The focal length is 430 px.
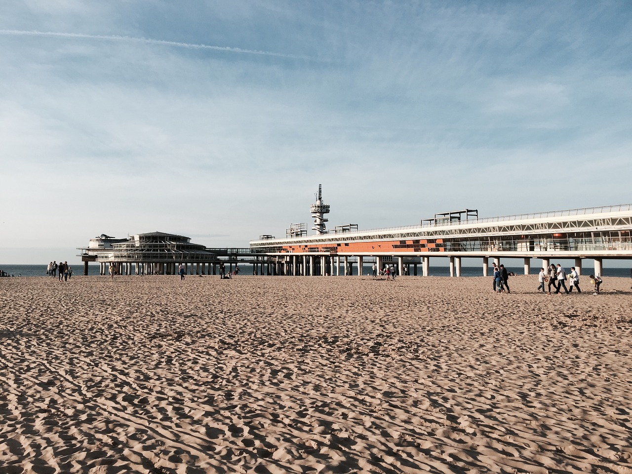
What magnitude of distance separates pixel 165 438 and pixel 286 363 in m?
3.57

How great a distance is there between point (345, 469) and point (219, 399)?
2.57m

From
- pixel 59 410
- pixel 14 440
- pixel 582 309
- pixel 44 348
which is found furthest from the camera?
pixel 582 309

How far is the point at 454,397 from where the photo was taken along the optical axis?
6332 millimetres

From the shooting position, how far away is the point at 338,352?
9.23m

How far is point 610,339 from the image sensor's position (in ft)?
34.4

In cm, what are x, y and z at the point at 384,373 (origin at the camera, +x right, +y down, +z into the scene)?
(122, 243, 768)

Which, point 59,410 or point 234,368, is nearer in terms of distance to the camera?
point 59,410

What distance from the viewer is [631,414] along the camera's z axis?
568cm

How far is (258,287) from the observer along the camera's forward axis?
2975 cm

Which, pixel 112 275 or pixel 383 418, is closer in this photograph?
pixel 383 418

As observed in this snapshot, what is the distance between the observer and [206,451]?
15.2 feet

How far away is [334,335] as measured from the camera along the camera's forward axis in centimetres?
1110

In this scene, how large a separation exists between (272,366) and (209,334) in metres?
3.67

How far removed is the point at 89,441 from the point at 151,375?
2.57 m

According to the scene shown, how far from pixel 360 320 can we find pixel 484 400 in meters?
7.52

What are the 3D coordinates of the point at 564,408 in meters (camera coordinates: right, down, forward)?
(3.40, 2.34, 5.90)

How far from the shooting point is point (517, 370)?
778cm

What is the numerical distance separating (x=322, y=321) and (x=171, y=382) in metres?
6.80

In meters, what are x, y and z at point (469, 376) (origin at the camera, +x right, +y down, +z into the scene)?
(2.63, 2.40, 7.40)

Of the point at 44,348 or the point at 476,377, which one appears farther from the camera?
the point at 44,348

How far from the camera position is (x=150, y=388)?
6695 millimetres

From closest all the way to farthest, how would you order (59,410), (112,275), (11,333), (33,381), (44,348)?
(59,410), (33,381), (44,348), (11,333), (112,275)
